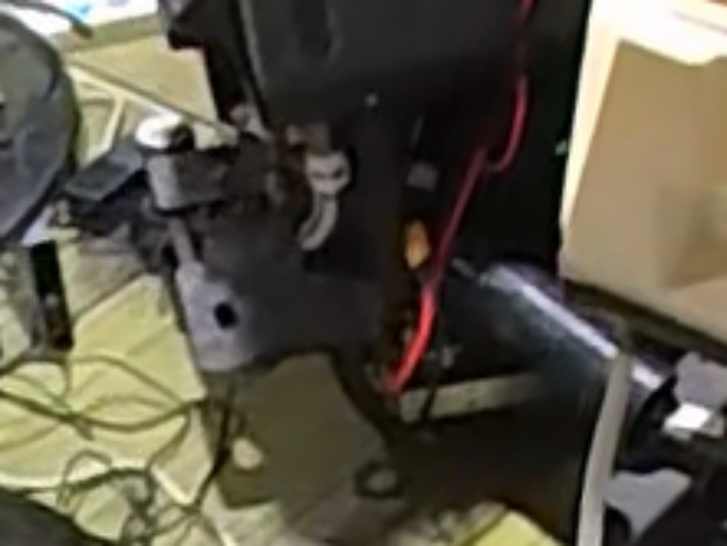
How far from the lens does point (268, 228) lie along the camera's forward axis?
172.2 centimetres

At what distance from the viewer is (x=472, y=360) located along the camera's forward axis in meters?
1.664

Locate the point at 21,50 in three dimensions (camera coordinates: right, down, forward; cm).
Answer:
(-23.9, -15.7, 147.5)

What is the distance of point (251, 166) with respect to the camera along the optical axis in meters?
1.668

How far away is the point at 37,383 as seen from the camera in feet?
6.011

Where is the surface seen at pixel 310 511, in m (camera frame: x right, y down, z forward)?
(-0.043, 0.198, 1.730)

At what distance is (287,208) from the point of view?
169.5 centimetres

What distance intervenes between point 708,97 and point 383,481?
623mm

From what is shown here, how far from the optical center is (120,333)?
195.5cm

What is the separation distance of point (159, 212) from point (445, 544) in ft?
1.495

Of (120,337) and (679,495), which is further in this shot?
(120,337)

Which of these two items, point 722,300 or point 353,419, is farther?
point 353,419

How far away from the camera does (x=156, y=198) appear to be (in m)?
1.939

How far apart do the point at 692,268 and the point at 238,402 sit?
605 mm

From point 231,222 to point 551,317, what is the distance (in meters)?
0.326

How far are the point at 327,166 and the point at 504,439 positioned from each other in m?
0.279

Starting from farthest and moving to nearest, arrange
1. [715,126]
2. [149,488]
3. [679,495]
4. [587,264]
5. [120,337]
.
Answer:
1. [120,337]
2. [149,488]
3. [679,495]
4. [587,264]
5. [715,126]

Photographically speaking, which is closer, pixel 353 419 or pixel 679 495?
pixel 679 495

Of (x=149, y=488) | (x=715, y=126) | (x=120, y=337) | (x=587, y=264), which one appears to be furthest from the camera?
(x=120, y=337)

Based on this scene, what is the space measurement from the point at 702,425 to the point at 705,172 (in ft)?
1.085

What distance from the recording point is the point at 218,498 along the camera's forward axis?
174.2 cm

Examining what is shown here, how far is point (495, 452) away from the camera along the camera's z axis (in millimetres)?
1714

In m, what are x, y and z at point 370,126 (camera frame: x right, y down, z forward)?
(0.005, -0.112, 1.577)
